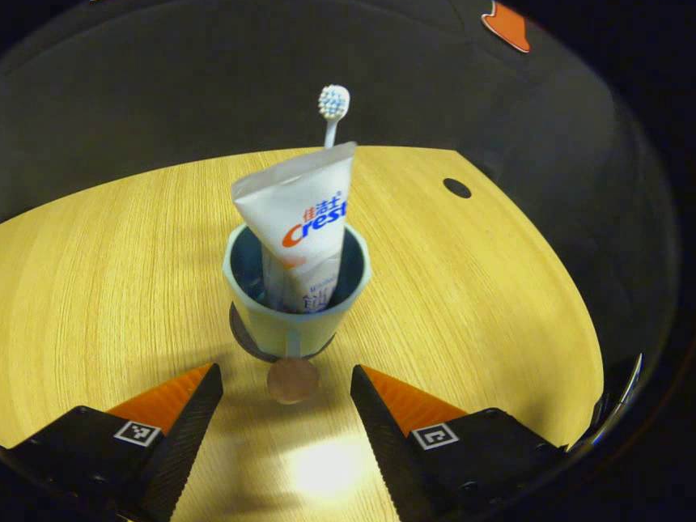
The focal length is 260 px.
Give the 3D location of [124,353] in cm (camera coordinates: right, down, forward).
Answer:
(-19.0, 9.7, 15.1)

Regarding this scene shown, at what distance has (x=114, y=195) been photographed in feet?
0.78

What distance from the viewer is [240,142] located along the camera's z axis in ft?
1.01

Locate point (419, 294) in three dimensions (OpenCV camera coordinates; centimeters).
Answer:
(7.6, 3.8, 26.2)

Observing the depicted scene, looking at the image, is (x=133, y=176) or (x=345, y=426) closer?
(x=345, y=426)

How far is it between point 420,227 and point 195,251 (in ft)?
0.87

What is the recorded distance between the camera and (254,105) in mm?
262

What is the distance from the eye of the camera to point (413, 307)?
251mm

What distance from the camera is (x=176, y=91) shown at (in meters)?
0.19

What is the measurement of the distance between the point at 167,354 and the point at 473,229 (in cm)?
40.3

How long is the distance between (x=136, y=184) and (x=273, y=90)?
0.797 ft

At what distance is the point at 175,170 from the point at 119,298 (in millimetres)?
222

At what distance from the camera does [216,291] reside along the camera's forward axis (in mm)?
210

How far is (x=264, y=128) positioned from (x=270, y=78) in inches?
3.48

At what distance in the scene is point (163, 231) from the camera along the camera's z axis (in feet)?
0.77

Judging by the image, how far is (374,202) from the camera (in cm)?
32.9

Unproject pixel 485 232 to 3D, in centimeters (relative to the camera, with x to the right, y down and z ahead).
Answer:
(21.0, -4.6, 34.8)

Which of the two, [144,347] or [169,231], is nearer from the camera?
[144,347]

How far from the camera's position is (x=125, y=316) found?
169 millimetres

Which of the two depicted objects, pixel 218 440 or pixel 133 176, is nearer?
pixel 218 440

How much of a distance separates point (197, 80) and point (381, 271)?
0.32m
